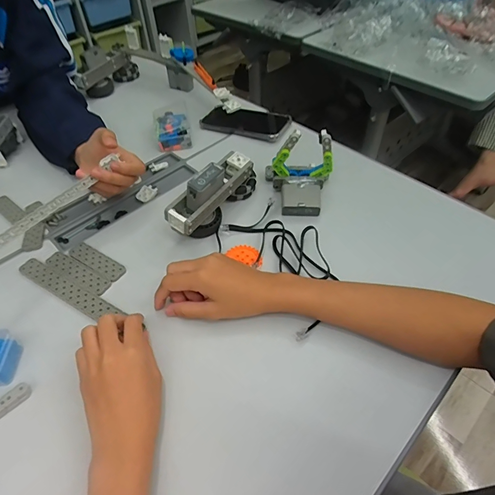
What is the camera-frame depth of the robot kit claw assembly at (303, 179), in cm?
52.5
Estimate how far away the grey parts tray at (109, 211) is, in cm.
58.3
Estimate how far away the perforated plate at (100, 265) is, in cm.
48.7
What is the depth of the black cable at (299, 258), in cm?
47.4
